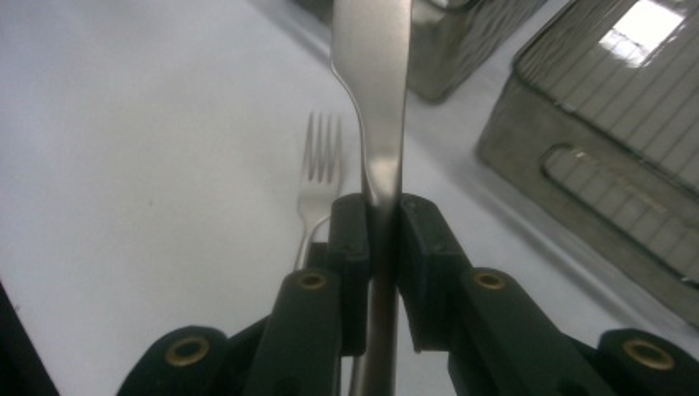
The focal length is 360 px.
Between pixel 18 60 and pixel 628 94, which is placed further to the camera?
pixel 18 60

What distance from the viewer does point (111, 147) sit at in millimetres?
240

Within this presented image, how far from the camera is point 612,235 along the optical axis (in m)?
0.167

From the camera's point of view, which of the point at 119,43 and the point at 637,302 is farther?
the point at 119,43

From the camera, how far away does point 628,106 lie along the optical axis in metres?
0.211

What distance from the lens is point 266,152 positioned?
227 mm

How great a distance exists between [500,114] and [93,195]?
0.248 m

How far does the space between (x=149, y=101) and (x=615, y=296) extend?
0.307 m

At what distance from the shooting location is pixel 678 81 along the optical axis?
0.699 feet

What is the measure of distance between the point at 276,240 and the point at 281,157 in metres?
0.052

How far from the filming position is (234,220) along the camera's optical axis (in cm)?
21.6

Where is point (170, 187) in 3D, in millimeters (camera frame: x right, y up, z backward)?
(-113, 7, -226)

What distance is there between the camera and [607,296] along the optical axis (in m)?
0.182

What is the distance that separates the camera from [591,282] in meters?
0.185

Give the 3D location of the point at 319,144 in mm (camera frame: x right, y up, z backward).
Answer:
(-19, 34, -225)

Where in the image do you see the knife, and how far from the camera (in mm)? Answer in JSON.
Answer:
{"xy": [375, 108], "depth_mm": 86}

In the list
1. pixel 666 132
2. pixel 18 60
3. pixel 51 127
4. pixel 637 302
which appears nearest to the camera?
pixel 637 302

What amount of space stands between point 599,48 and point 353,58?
0.218m
